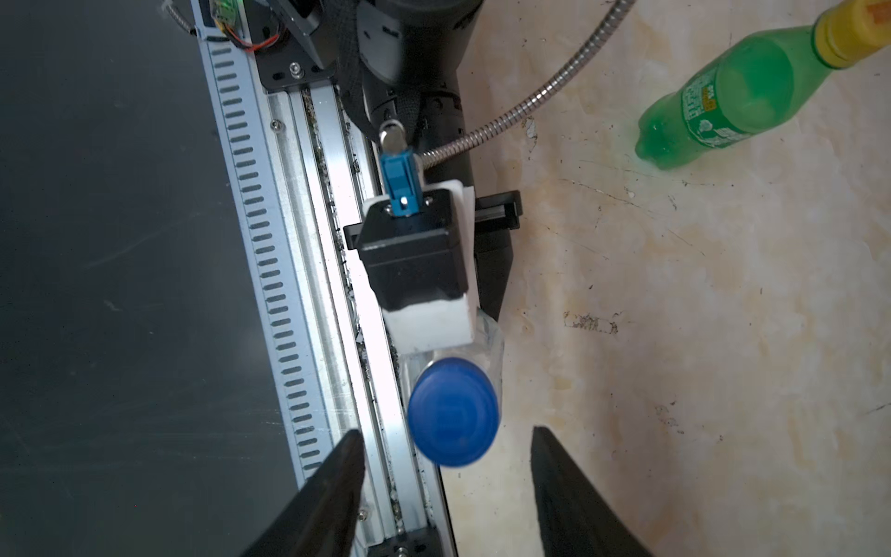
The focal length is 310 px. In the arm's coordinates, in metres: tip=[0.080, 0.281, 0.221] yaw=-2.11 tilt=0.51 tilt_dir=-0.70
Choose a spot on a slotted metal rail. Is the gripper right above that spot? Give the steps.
Slotted metal rail: at (269, 289)
Spot straight below the gripper: (448, 440)
Error right in the picture ≈ -0.153 m
Error up in the picture ≈ 0.044 m
Picture right, in the arm's axes = (cos(yaw), sin(yaw)) = (cos(-2.11), sin(-2.11)) = (-0.513, -0.858)
Picture up, in the arm's axes = (-sin(yaw), cos(yaw)) = (0.858, -0.513)
Move = error right × picture right + error up × picture up = -0.153 × (-0.513, -0.858) + 0.044 × (0.858, -0.513) = (0.116, 0.109) m
Goal = tip + move = (0.080, 0.281) + (0.116, 0.109) = (0.196, 0.390) m
Length of the move = √(0.116² + 0.109²) = 0.159 m
Lined up (within 0.02 m)? 0.159 ≥ 0.02, so no
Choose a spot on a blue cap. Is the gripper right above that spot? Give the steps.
Blue cap: at (453, 414)
Spot straight below the gripper: (448, 440)
Error right in the picture ≈ 0.001 m
Error up in the picture ≈ 0.009 m
Picture right, in the arm's axes = (cos(yaw), sin(yaw)) = (cos(-2.11), sin(-2.11)) = (-0.513, -0.858)
Picture up, in the arm's axes = (-sin(yaw), cos(yaw)) = (0.858, -0.513)
Move = error right × picture right + error up × picture up = 0.001 × (-0.513, -0.858) + 0.009 × (0.858, -0.513) = (0.007, -0.005) m
Goal = tip + move = (0.080, 0.281) + (0.007, -0.005) = (0.087, 0.276) m
Length of the move = √(0.007² + (-0.005)²) = 0.009 m
Lined up (within 0.02 m)? 0.009 < 0.02, so yes
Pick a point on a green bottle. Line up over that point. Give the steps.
Green bottle: at (723, 101)
Spot straight below the gripper: (448, 440)
Error right in the picture ≈ 0.199 m
Error up in the picture ≈ 0.170 m
Picture right, in the arm's axes = (cos(yaw), sin(yaw)) = (cos(-2.11), sin(-2.11)) = (-0.513, -0.858)
Picture up, in the arm's axes = (-sin(yaw), cos(yaw)) = (0.858, -0.513)
Move = error right × picture right + error up × picture up = 0.199 × (-0.513, -0.858) + 0.170 × (0.858, -0.513) = (0.044, -0.258) m
Goal = tip + move = (0.080, 0.281) + (0.044, -0.258) = (0.124, 0.023) m
Length of the move = √(0.044² + (-0.258)²) = 0.262 m
Lined up to begin with (within 0.02 m)? 0.262 ≥ 0.02, so no
